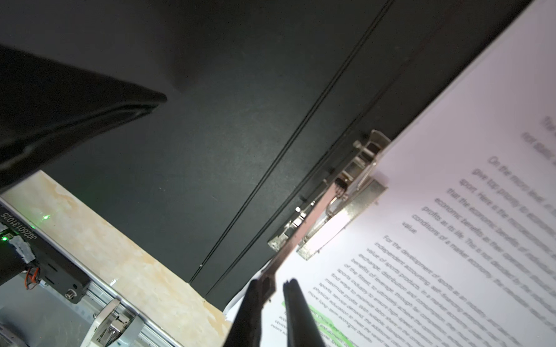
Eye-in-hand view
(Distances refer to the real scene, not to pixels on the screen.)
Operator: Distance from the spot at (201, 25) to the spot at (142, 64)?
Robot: approx. 4.5 cm
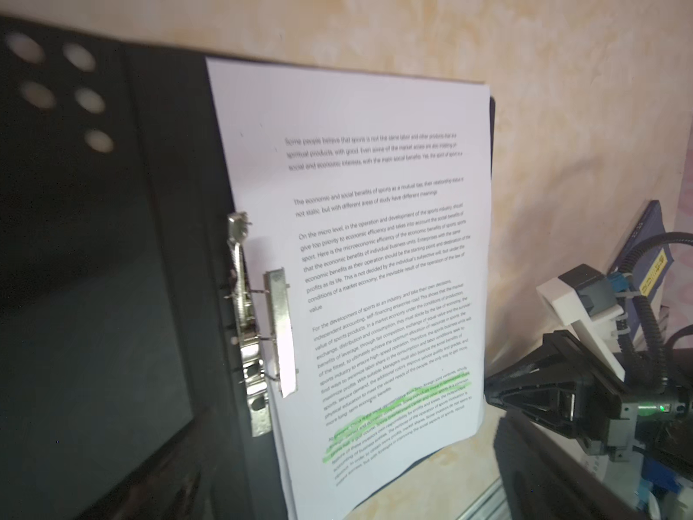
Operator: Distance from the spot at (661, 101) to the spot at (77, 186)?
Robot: approx. 67.4 cm
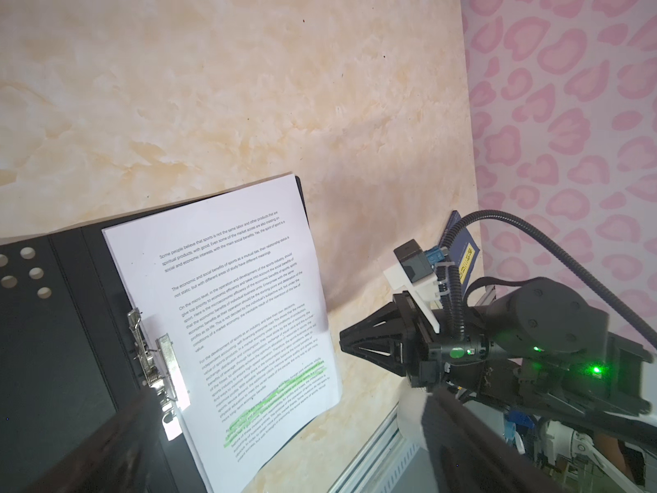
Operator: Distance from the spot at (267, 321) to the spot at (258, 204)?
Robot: approx. 13.0 cm
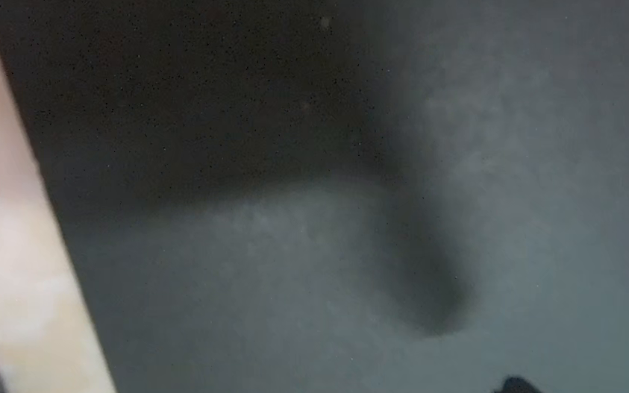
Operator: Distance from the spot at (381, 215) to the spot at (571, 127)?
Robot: approx. 3.2 cm
